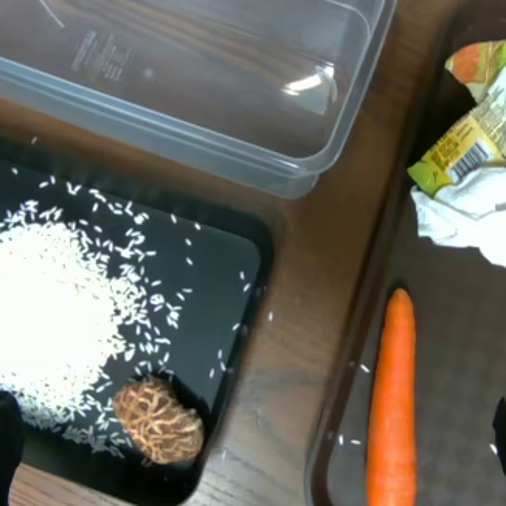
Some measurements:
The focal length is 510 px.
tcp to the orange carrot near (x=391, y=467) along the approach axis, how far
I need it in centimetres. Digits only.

14.0

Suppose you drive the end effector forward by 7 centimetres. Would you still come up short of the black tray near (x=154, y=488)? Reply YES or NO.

YES

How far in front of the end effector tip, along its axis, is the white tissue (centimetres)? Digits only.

23.0

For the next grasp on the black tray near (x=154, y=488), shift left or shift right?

left

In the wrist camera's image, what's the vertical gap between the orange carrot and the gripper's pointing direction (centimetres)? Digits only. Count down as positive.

18.3

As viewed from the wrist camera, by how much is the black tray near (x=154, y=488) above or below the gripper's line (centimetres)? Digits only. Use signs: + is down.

21.0

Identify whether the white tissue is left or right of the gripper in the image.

right

